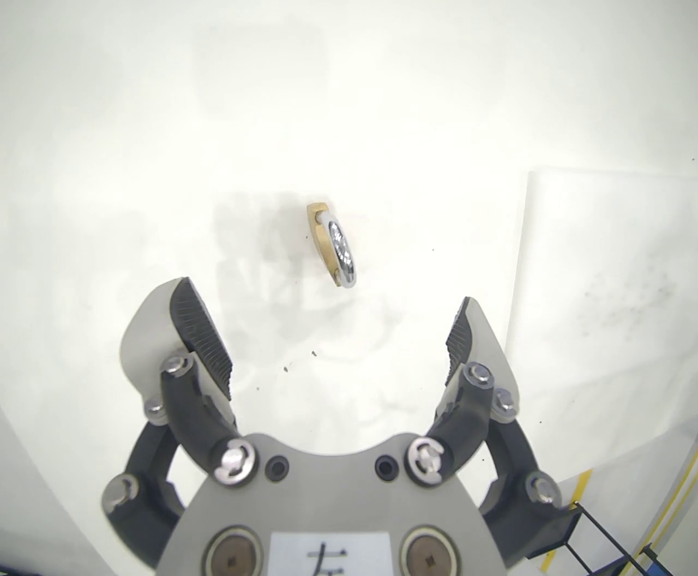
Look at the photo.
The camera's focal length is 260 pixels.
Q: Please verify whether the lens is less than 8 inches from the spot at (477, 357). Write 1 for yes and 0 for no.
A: 1
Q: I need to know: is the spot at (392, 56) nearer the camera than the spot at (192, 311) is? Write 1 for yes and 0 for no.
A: 0
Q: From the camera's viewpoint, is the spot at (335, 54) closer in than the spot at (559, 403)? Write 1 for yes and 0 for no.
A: 1
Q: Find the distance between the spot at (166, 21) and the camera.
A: Roughly 4.7 inches
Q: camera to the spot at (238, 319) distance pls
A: Roughly 6.8 inches
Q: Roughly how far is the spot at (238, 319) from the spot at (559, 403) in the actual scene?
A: Roughly 12.9 inches
